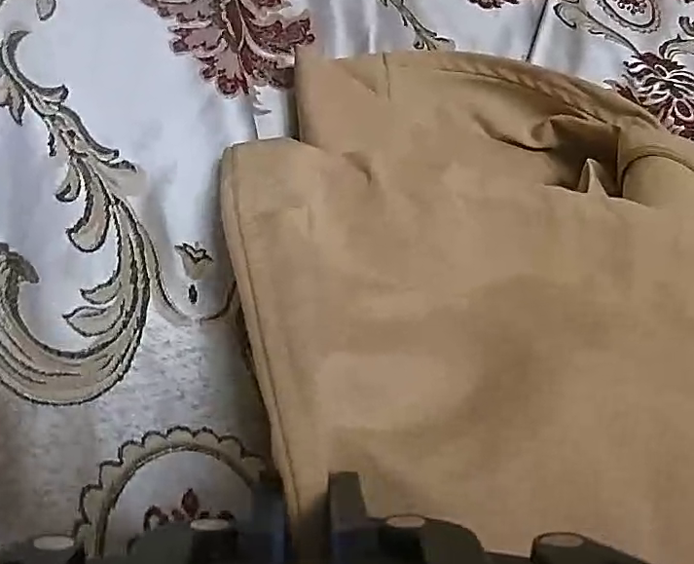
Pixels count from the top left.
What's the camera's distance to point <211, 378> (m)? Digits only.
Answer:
0.221
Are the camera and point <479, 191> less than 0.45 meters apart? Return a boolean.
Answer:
True
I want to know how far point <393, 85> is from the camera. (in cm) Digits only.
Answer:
34.0
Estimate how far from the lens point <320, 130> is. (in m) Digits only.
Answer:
0.293
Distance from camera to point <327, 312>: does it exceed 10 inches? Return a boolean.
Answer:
False
